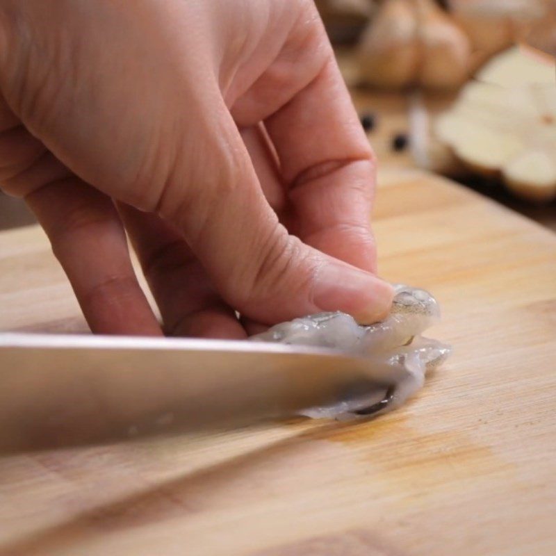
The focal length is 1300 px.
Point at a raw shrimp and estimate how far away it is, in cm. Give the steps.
Position in the image: (375, 347)
Opposite edges: (250, 338), (446, 345)
Span in the image = sqrt((446 - 250)^2 + (345 - 338)^2) = 196 px
Actual span ≈ 4.7 cm
Distance from the camera = focal length * actual span / span in the image = 1300 * 4.7 / 196 = 31.2 cm
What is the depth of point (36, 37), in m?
0.275
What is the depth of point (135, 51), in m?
0.278
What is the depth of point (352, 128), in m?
0.373
